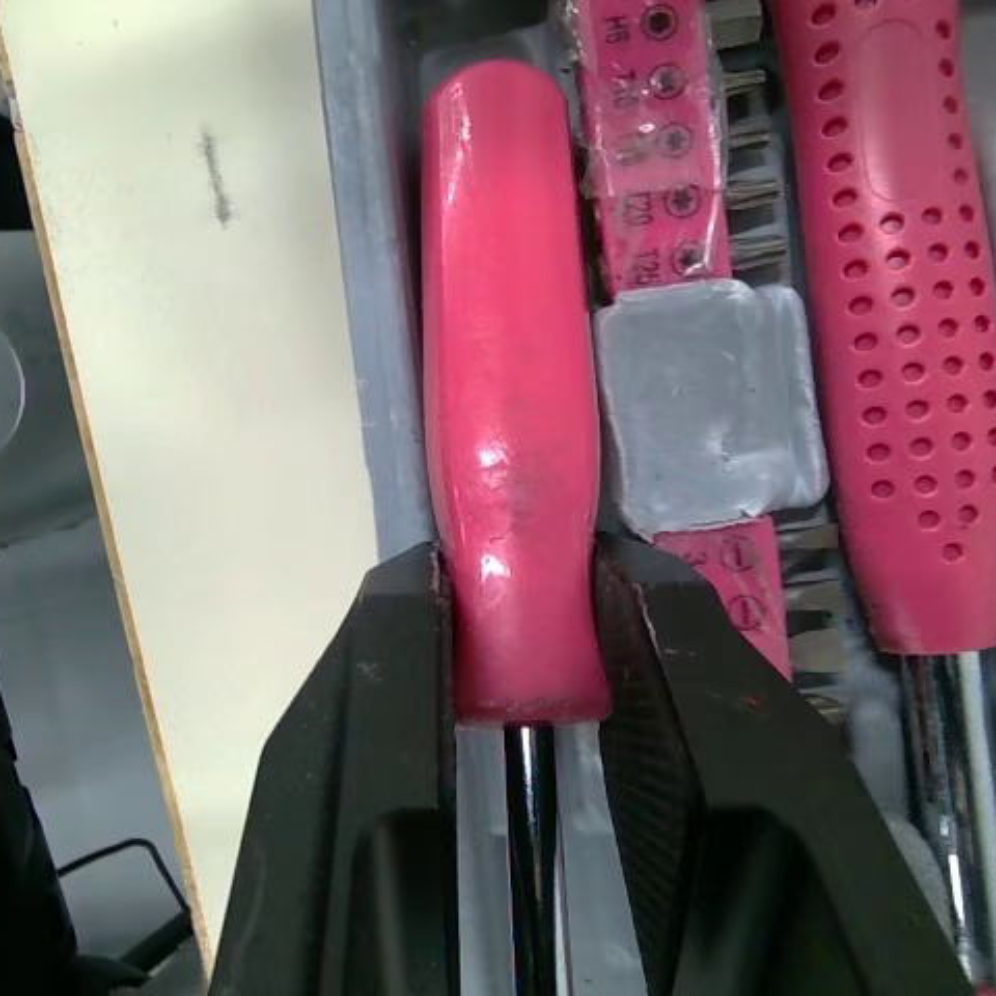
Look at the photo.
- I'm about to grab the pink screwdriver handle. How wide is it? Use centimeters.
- 2.0 centimetres.
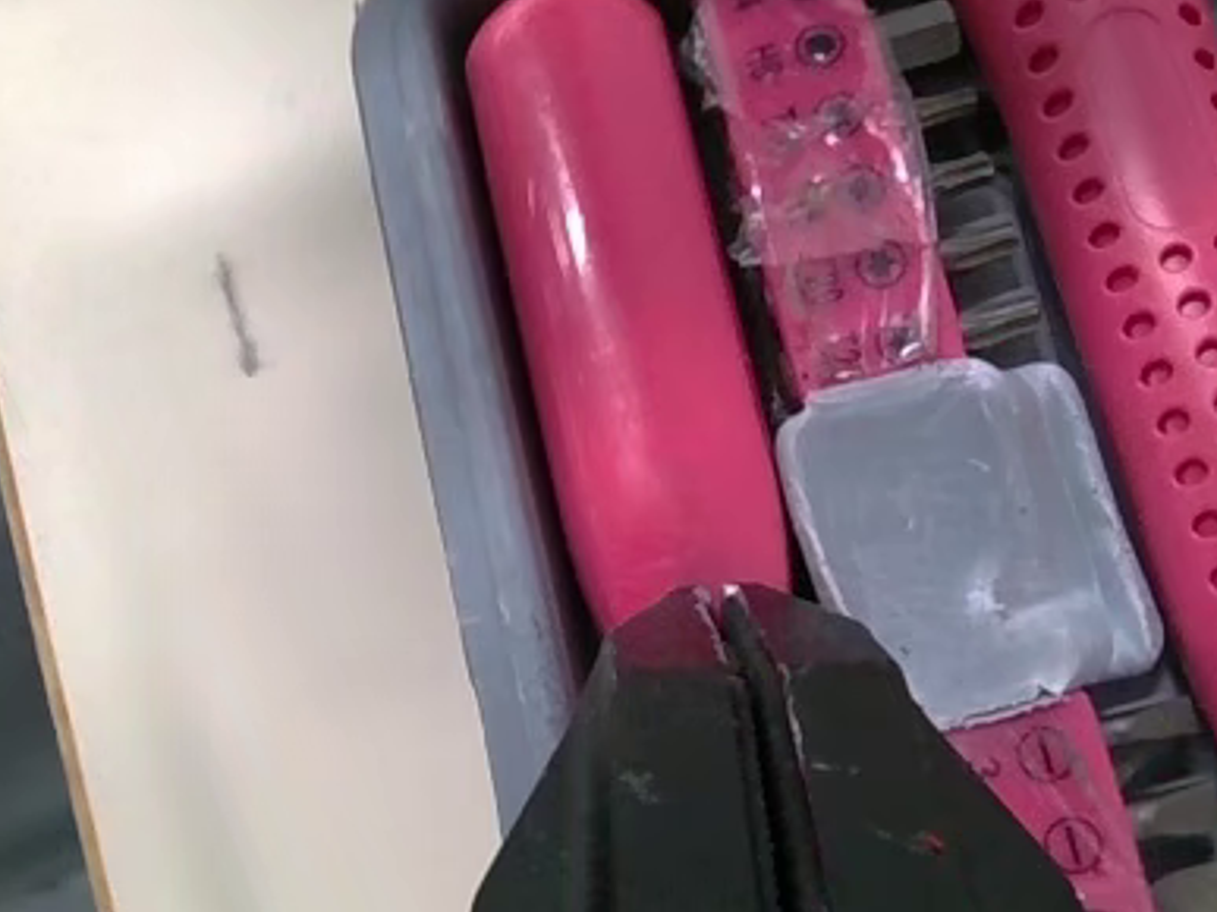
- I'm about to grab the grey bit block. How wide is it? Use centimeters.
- 2.7 centimetres.
